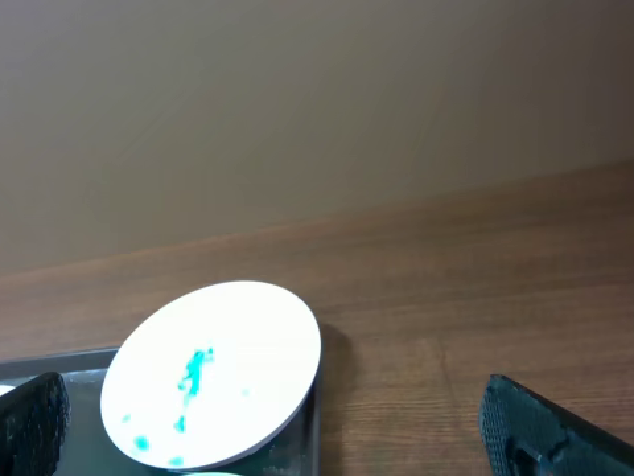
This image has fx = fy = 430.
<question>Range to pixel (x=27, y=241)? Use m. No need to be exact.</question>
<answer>0.64 meters</answer>
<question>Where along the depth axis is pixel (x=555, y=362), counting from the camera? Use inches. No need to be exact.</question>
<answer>13 inches</answer>
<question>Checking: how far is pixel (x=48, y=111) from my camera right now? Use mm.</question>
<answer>549 millimeters</answer>
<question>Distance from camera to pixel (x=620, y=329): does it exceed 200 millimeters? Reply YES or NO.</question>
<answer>YES</answer>
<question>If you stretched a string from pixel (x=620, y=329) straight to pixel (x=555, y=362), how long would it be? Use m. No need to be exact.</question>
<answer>0.06 meters</answer>
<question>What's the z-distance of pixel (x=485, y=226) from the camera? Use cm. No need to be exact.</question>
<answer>52 centimeters</answer>
